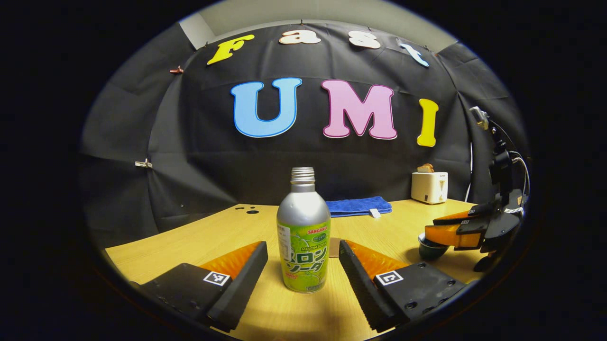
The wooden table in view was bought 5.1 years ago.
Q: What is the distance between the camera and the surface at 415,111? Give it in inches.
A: I'd estimate 22 in.
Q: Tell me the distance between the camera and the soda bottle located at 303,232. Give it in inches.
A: About 6 in.
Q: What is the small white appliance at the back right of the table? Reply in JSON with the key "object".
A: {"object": "toaster"}
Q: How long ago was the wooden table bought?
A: The table was bought 5.1 years ago.
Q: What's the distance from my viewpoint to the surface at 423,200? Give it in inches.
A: Close to 22 in.
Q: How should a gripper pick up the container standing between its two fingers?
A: Close both fingers evenly around its body and lift it straight up, keeping it level in case there is liquid inside.
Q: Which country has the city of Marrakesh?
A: Morocco
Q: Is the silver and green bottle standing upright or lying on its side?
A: The bottle is standing upright.
